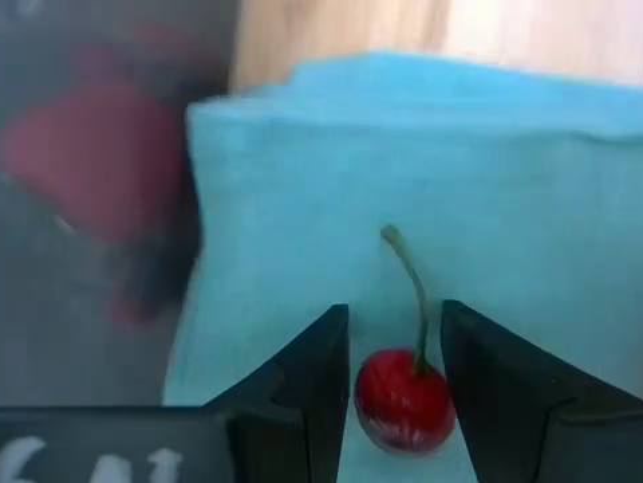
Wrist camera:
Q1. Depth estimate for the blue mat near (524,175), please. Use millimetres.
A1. The camera is 92 mm from the blue mat near (524,175).

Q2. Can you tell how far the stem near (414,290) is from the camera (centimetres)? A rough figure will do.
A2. 10 cm from the camera.

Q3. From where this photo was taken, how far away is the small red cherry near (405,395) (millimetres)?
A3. 95 mm from the camera.

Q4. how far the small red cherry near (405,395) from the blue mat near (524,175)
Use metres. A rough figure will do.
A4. ~0.05 m

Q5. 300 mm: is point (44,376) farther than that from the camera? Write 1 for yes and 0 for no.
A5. 0

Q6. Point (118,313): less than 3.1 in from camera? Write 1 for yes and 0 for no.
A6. 0

